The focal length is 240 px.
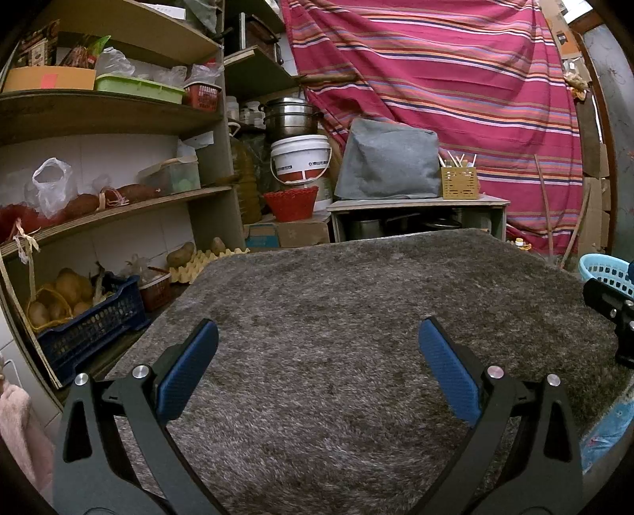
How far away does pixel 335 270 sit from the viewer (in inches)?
18.63

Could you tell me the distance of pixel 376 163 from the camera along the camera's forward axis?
3.229ft

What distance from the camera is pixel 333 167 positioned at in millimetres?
1202

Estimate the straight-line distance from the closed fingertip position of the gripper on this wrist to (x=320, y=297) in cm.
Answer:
24.6

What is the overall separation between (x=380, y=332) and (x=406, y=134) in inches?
36.33

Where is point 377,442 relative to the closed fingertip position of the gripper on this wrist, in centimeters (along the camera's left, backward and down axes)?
(-4.3, -0.3, 10.3)

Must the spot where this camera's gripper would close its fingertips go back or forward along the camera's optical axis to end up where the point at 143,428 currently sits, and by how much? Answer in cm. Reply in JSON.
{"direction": "back", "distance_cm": 9.0}

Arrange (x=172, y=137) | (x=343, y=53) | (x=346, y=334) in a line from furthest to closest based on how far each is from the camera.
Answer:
(x=343, y=53) → (x=172, y=137) → (x=346, y=334)

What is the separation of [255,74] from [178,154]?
56.0 centimetres

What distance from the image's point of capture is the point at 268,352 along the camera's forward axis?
0.259m

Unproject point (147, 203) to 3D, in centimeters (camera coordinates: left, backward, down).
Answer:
(43.4, -50.7, -12.7)

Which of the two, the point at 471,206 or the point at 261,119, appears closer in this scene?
the point at 471,206

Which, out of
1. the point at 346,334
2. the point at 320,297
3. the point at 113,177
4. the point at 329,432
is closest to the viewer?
the point at 329,432

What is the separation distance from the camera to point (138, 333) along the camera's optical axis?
0.457 m

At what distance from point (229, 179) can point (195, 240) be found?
13.64 inches

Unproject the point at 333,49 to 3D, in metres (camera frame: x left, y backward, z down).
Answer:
(-0.094, -1.035, -1.157)

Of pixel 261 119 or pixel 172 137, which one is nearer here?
pixel 172 137

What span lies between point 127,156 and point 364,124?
992 millimetres

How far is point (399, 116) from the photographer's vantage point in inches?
44.23

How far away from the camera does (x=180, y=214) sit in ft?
3.068

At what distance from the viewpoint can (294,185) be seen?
1.136 m

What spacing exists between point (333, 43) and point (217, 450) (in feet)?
5.328

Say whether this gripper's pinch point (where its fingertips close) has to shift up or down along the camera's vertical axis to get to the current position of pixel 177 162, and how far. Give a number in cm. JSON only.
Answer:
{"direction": "up", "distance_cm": 32.2}

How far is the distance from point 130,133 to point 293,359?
92.2 cm

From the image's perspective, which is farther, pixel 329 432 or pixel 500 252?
pixel 500 252

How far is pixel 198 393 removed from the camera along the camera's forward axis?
19.5 centimetres

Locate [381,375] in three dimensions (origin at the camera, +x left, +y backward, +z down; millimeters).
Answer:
(-60, -201, 114)
